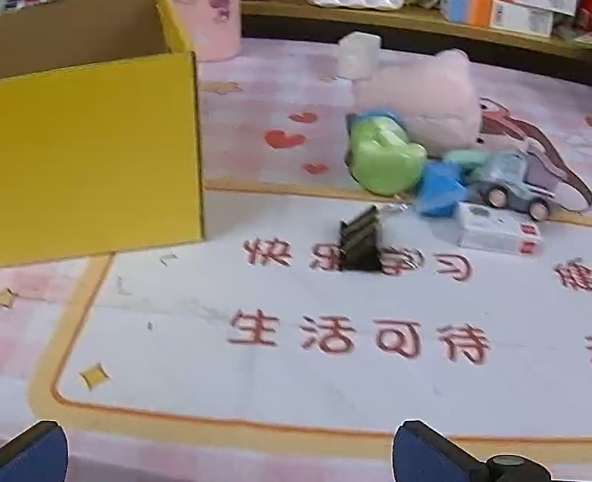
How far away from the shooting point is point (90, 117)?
0.272 metres

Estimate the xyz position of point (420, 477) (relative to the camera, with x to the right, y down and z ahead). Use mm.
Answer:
(28, 50, 114)

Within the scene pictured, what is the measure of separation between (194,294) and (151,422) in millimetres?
84

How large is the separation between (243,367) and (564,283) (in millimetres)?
206

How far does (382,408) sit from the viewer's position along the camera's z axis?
0.250 meters

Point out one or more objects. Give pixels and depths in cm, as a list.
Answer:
- open yellow cardboard box [1, 162]: 27.0 cm

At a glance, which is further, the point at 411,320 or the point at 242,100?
the point at 242,100

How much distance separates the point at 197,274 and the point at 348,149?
167 millimetres

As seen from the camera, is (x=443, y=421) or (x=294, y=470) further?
(x=443, y=421)

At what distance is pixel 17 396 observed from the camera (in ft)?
0.777

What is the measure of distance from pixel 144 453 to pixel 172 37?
0.787ft

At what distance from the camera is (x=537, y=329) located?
0.297 m

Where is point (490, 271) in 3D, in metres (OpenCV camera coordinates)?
(0.118, 0.016, 0.335)

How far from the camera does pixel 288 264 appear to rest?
1.078 ft

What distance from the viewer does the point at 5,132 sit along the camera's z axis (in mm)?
262

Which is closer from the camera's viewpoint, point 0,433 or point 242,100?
point 0,433

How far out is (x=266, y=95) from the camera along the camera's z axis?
0.527 metres

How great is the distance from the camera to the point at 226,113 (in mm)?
491
